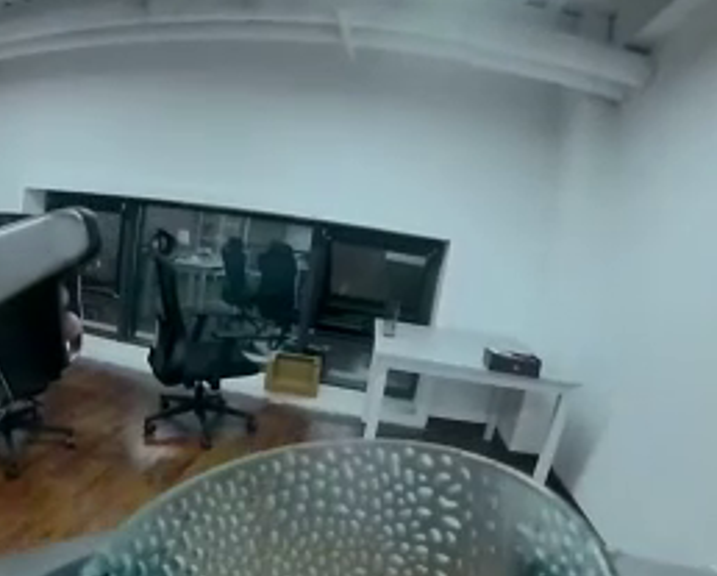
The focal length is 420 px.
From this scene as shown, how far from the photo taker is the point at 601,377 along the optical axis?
204.9 centimetres

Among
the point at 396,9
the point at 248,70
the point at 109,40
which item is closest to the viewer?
the point at 396,9

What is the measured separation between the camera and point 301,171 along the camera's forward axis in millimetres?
2999

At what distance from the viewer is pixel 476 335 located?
2826 millimetres

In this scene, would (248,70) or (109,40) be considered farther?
(248,70)

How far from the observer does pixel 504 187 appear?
2.840 meters

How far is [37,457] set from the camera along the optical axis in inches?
67.01

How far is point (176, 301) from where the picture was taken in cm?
207.5

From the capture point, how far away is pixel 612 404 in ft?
6.199

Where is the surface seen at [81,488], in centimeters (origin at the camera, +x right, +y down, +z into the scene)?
(-126.9, 89.6, 157.7)

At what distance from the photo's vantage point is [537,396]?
2482 millimetres

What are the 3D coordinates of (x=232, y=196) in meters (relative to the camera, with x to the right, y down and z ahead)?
(-0.941, -0.700, 3.081)

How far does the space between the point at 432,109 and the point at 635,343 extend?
6.451 feet

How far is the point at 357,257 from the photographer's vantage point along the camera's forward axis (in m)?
3.343

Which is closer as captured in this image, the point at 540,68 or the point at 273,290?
the point at 540,68

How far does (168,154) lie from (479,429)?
10.407 ft

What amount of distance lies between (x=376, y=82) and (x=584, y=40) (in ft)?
4.609

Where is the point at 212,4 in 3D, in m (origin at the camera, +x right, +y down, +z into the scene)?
(-0.806, -1.638, 2.133)

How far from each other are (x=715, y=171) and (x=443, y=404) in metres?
2.218

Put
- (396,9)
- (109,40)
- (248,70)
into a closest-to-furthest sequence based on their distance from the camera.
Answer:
(396,9)
(109,40)
(248,70)

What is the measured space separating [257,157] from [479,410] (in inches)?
96.99

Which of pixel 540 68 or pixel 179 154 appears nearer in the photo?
pixel 540 68

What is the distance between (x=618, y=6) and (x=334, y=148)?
2.019 meters
